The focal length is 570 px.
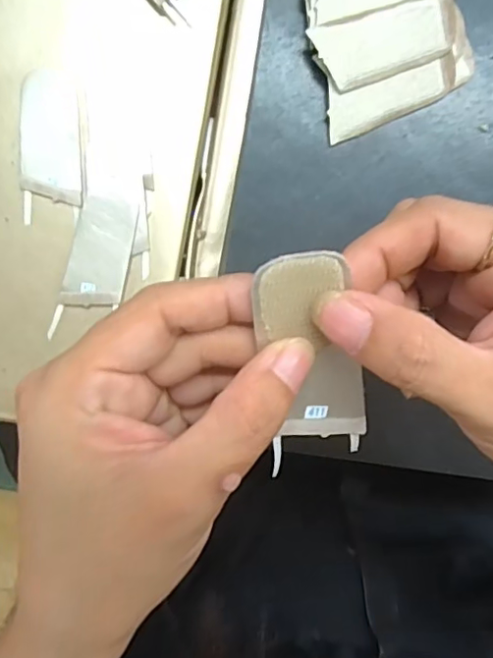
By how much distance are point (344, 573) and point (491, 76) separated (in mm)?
302

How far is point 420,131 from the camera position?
11.67 inches

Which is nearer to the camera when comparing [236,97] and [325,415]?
[325,415]

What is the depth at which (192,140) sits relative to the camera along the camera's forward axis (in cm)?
31.9

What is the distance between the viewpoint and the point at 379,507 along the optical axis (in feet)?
1.269

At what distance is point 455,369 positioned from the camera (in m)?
0.151

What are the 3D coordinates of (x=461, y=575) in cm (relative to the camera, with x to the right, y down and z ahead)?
(14.7, 16.8, 38.2)

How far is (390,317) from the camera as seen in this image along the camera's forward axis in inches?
5.99

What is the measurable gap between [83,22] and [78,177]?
0.271ft

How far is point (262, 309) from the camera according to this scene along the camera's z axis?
0.163 meters

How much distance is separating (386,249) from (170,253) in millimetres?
181

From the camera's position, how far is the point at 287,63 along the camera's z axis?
0.294 metres

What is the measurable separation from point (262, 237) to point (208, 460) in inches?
6.81

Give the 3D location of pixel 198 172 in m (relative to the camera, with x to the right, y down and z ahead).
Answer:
(-0.027, -0.089, 0.323)

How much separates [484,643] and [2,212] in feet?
1.347

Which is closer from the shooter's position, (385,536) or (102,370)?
(102,370)

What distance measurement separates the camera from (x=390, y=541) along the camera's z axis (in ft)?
1.235

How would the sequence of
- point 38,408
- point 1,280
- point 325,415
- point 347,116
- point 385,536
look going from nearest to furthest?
point 38,408, point 325,415, point 347,116, point 1,280, point 385,536

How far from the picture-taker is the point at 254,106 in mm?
300

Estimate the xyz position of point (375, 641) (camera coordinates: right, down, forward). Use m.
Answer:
(0.075, 0.182, 0.327)

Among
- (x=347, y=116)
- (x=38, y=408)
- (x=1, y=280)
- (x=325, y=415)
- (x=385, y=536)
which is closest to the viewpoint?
(x=38, y=408)

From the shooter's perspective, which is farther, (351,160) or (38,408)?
(351,160)

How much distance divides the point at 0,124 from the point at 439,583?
1.294ft
